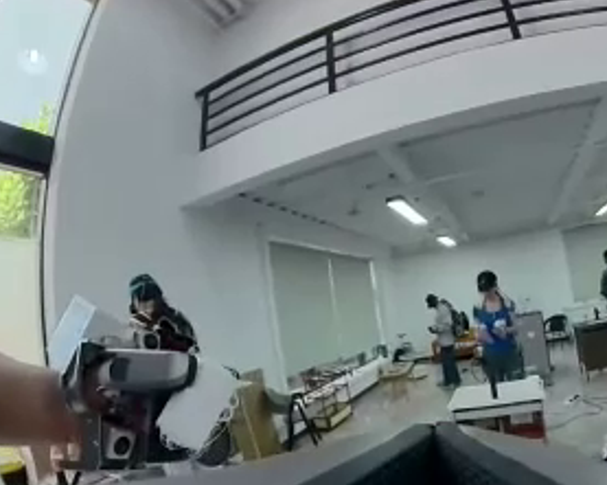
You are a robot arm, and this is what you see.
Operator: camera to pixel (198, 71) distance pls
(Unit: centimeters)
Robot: Close to 372.3 cm.
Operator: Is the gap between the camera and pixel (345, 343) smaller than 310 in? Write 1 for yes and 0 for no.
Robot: 1
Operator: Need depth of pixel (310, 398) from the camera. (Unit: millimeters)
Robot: Depth: 4012 mm.
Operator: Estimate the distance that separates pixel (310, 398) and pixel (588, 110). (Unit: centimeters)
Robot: Around 435.4 cm.
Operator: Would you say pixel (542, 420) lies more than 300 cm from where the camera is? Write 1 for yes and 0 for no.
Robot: 0
